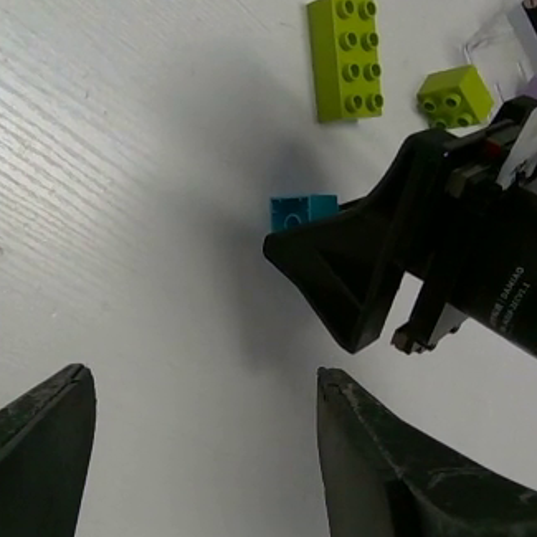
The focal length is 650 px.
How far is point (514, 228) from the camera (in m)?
0.237
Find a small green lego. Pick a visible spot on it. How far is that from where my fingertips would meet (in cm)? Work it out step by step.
Where the fingertips would meet: pixel (203, 381), depth ≈ 14.9 cm
Small green lego: pixel (344, 38), depth ≈ 33.5 cm
Ahead = object depth - fingertip depth = 33.5 - 14.9 = 18.6 cm
Right of the fingertips ≈ 6.6 cm
Down from the fingertips ≈ -15.7 cm
Total distance = √(ahead² + right² + down²) = √(18.6² + 6.6² + (-15.7)²) = 25.2 cm
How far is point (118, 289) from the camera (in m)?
0.299
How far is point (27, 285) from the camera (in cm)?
27.5
